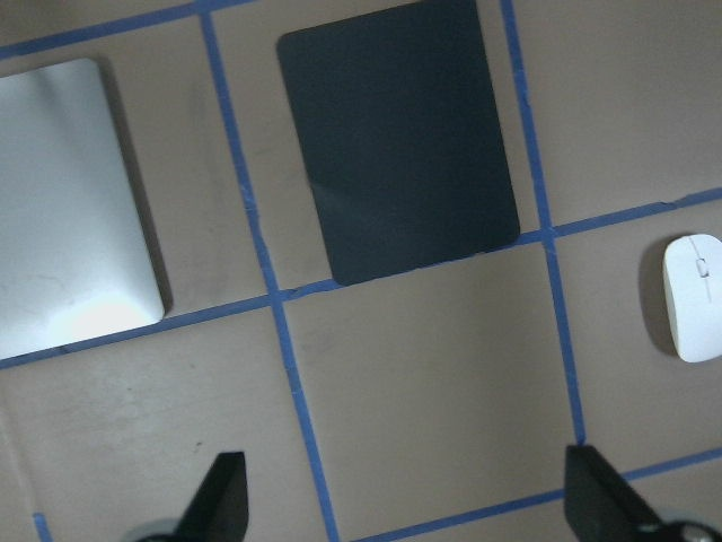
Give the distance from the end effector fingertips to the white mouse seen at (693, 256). 16.0 inches
